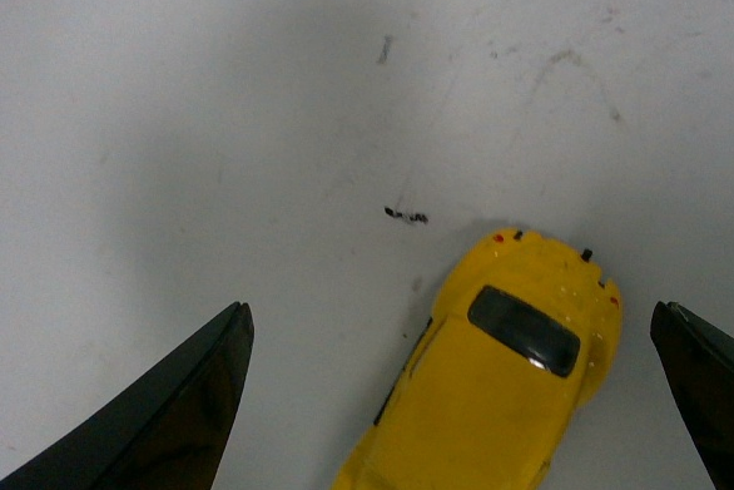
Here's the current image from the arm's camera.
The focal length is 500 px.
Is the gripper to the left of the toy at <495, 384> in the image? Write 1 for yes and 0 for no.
1

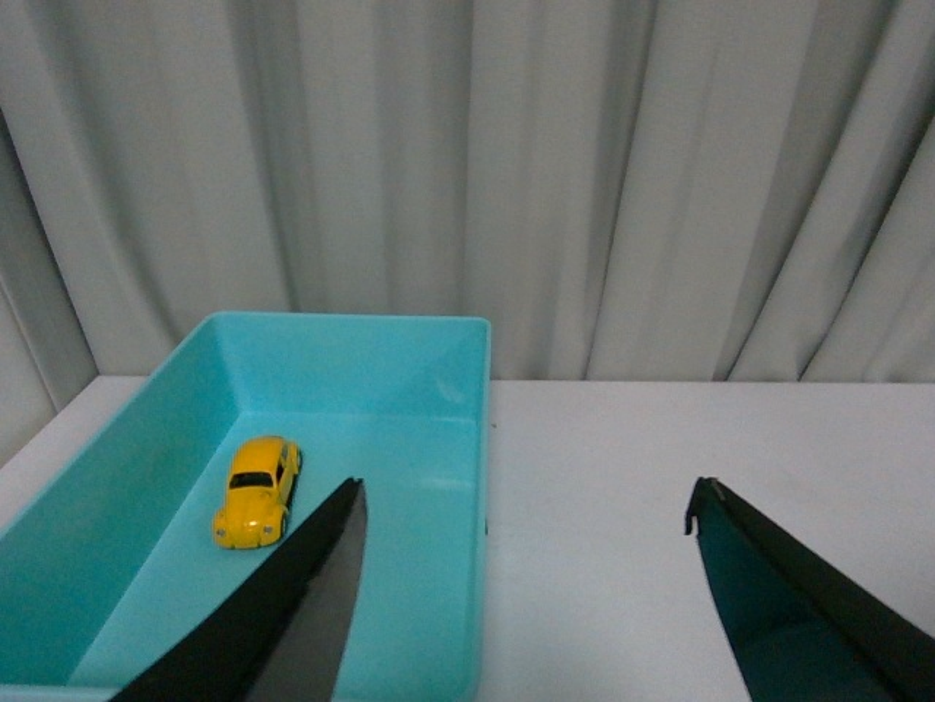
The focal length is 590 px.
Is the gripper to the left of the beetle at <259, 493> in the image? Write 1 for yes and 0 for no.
0

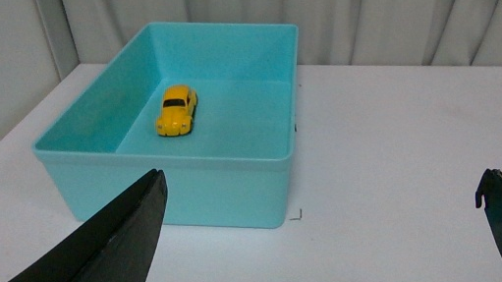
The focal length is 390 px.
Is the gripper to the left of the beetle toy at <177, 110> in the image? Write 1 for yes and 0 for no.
0

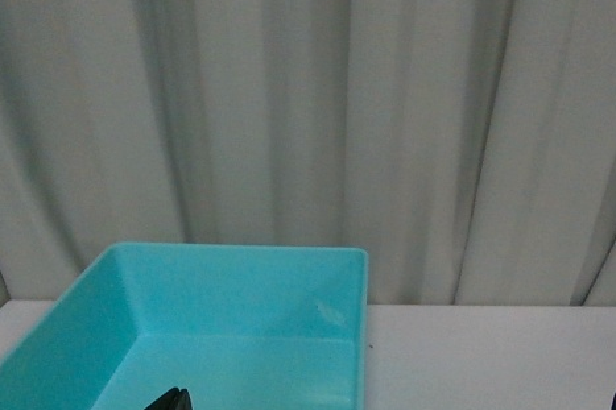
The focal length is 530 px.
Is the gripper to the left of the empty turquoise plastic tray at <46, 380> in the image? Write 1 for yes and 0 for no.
0

